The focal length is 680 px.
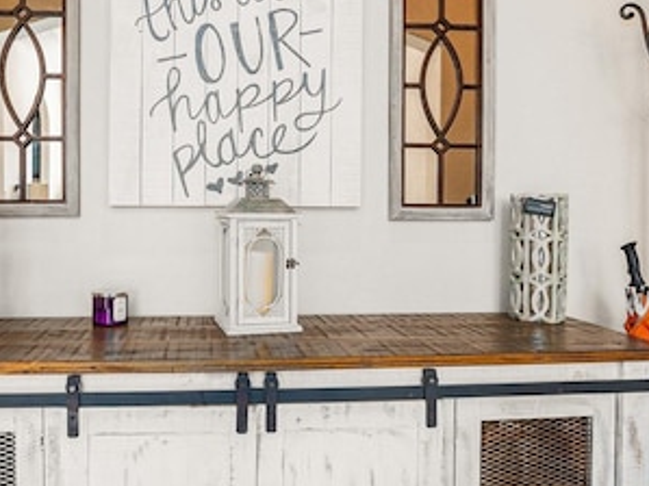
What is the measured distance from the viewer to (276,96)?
2.04 m

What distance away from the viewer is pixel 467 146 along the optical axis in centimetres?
219

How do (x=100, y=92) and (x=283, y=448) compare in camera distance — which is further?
(x=100, y=92)

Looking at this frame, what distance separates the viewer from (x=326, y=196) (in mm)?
2084

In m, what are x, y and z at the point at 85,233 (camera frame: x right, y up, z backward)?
(-0.72, 0.03, -1.96)

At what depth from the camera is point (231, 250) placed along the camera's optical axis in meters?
1.74

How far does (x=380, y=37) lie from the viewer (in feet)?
6.93

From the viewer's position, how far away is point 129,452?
1506 millimetres

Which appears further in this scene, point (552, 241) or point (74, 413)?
point (552, 241)

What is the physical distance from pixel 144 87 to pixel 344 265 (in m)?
0.81

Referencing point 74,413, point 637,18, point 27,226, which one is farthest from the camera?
point 637,18

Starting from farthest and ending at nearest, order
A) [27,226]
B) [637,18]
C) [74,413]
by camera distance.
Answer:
[637,18], [27,226], [74,413]

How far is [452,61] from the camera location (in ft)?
7.12

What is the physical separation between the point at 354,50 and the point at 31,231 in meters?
1.12

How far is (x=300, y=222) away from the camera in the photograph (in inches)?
82.8

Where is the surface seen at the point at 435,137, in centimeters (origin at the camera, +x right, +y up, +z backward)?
(33, 33, -217)

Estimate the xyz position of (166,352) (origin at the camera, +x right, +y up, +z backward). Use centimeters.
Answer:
(-38, -26, -157)

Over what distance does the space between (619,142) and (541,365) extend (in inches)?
37.7

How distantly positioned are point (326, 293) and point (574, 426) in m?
0.75

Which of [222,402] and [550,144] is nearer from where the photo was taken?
[222,402]

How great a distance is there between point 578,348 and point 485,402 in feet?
0.87

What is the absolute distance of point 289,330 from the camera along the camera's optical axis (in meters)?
1.81

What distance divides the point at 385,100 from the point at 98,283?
3.40 ft
